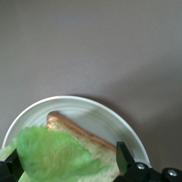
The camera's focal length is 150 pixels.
- the lettuce at (51,153) lateral position vs fingertips: 1.9 cm left
